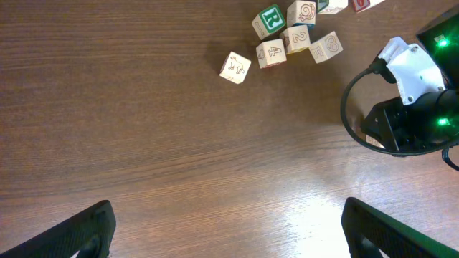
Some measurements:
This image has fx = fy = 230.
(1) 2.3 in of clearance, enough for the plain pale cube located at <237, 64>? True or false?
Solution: true
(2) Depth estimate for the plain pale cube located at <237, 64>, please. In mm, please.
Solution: Estimated at 303 mm.
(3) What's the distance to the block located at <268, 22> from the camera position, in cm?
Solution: Roughly 30.8 cm from the viewpoint.
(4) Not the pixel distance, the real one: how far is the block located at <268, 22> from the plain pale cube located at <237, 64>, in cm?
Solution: Straight line: 7.2 cm.
